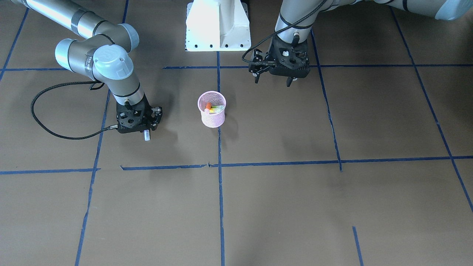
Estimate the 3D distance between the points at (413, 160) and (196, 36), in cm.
92.9
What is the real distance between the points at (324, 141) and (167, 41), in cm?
72.7
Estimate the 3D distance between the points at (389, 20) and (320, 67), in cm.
44.2
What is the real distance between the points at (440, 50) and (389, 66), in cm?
26.3
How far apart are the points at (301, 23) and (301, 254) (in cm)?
61.4
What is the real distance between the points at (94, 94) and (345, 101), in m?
0.93
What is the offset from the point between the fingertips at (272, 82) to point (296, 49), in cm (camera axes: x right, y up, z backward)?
2.9, 3.4, 17.3
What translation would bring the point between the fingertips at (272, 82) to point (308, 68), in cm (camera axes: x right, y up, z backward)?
5.4, -0.7, 17.4
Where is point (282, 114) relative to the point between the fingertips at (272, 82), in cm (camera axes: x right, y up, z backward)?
6.5, -7.6, -20.1
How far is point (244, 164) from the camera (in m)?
0.84
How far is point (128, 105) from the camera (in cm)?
67.0
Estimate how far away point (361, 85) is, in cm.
99.4
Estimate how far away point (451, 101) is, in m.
0.98
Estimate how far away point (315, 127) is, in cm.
91.2
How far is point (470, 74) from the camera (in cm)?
104.4
